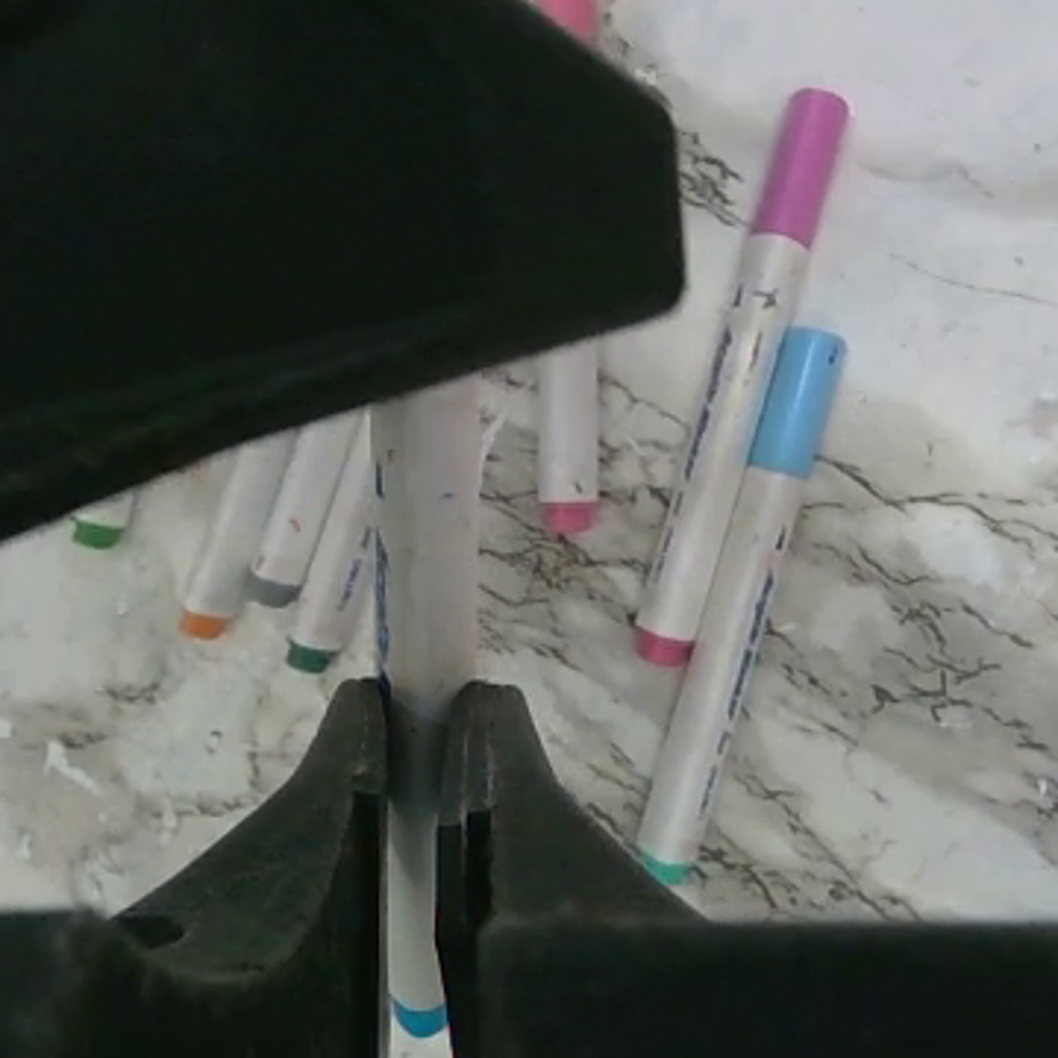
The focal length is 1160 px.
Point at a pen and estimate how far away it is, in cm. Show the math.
Pixel: (771, 263)
Opposite edges: (657, 663), (822, 93)
Size in pixels = √((822 - 657)² + (663 - 93)²) = 593 px
Physical size ≈ 12.1 cm
Distance = focal length · physical size / size in pixels = 1160 · 12.1 / 593 = 23.7 cm
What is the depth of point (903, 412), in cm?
24.1
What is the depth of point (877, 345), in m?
0.242
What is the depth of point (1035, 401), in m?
0.235
